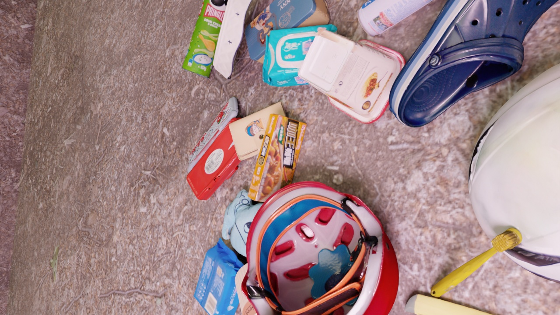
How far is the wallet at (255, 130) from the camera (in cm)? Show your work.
Endpoints: (232, 138), (285, 115)
True size ~ 11.1 cm
Apparent size = sqrt((285 - 232)**2 + (138 - 115)**2) = 58 px
Focal length ~ 400 px
Distance = focal length * true size / apparent size = 400 * 11.1 / 58 = 76.6 cm
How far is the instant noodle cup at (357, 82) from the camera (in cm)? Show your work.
Endpoints: (300, 66), (388, 102)
True size ~ 14.2 cm
Apparent size = sqrt((388 - 300)**2 + (102 - 66)**2) = 95 px
Distance = focal length * true size / apparent size = 400 * 14.2 / 95 = 59.8 cm
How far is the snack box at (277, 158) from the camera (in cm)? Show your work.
Endpoints: (286, 117), (263, 202)
True size ~ 15.6 cm
Apparent size = sqrt((286 - 263)**2 + (202 - 117)**2) = 88 px
Distance = focal length * true size / apparent size = 400 * 15.6 / 88 = 70.9 cm
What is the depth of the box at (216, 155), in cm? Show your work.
Endpoints: (235, 97), (200, 199)
True size ~ 23.6 cm
Apparent size = sqrt((235 - 200)**2 + (199 - 97)**2) = 108 px
Distance = focal length * true size / apparent size = 400 * 23.6 / 108 = 87.4 cm
